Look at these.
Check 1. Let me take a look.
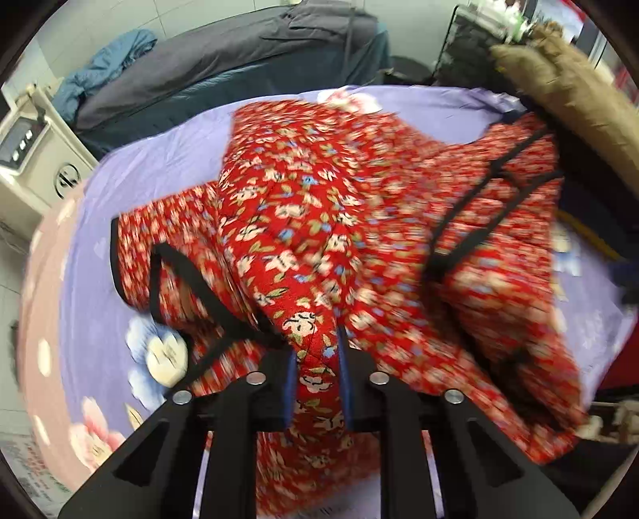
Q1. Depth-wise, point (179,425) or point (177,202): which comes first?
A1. point (179,425)

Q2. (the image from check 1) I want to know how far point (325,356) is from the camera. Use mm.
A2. 103

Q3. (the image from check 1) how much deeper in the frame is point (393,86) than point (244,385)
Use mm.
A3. 342

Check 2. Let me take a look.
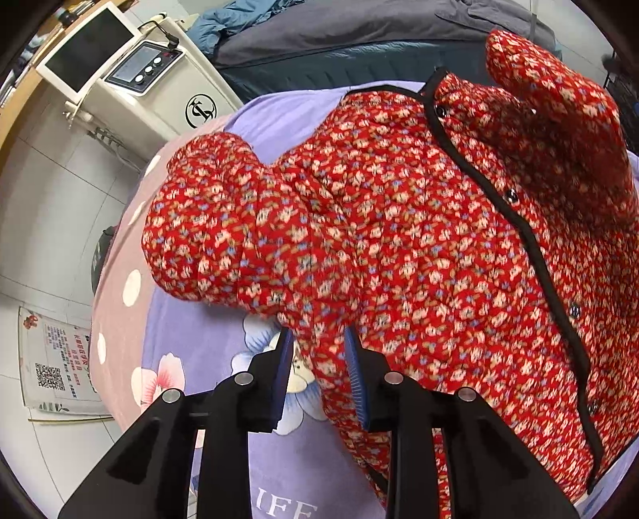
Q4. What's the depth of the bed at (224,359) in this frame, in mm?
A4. 278

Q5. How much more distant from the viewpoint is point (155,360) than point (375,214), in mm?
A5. 78

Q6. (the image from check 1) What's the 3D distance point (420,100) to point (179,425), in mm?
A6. 603

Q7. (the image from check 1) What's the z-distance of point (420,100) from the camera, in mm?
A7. 405

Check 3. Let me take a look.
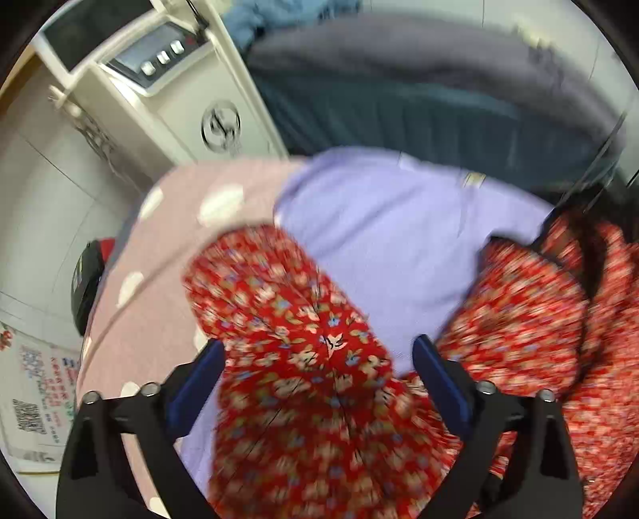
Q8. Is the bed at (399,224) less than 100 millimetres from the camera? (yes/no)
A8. No

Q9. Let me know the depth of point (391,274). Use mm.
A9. 243

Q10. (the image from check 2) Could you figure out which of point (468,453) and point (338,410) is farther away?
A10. point (338,410)

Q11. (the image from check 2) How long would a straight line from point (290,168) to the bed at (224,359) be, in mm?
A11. 245

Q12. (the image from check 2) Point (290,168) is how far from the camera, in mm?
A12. 258

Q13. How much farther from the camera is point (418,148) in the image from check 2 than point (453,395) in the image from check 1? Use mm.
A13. 164

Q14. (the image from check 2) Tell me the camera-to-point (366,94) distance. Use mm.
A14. 246

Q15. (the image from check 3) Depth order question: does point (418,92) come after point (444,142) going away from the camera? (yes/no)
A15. No

